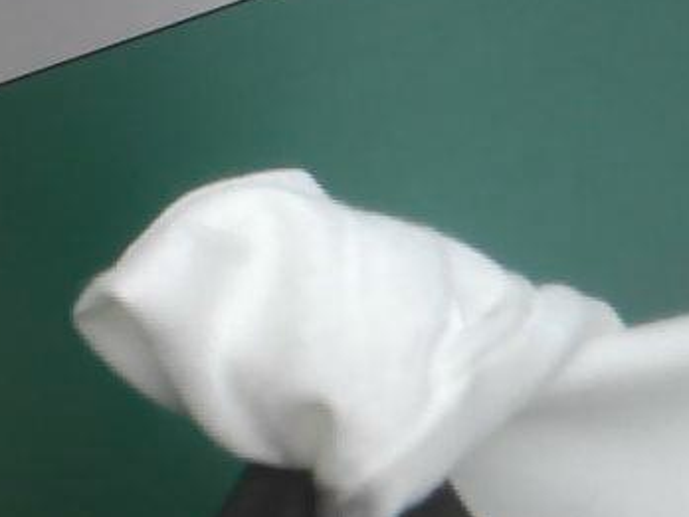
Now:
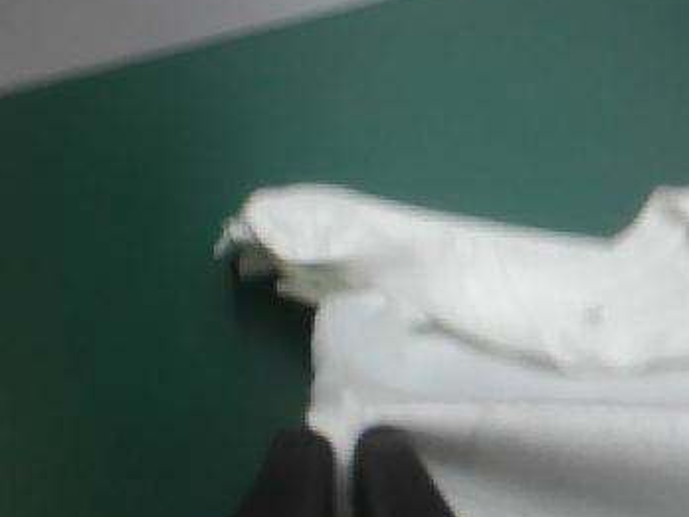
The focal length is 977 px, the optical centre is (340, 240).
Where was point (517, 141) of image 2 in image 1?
[572, 184]
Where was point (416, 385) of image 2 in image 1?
out of view
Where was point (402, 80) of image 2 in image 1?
[395, 93]
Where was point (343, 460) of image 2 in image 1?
on the gripper
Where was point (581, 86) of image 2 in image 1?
[652, 85]
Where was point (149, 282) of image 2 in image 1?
[66, 459]
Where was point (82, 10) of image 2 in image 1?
out of view
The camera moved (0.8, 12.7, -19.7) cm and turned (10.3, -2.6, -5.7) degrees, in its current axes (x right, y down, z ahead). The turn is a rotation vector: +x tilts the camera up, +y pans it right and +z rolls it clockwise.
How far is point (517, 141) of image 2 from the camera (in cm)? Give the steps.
Same point in image 1: (572, 184)
Lens distortion: small
Without the rotation = (572, 184) rotated by (-10.3, 2.6, 5.7) degrees = (617, 387)
Parallax in y = 387 - 141 = 246 px
Pixels from centre = 387 - 240 = 147 px
Depth = (focal length * move down - pixels from centre * move ahead) / parallax = (977 * 12.7 - 147 * (-19.7)) / 246 = (12407.9 - (-2895.9)) / 246 = 15303.8 / 246 = 62.2 cm
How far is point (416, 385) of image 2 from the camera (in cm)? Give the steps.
Same point in image 1: out of view, so can't triangulate
Depth ~ 52.0 cm
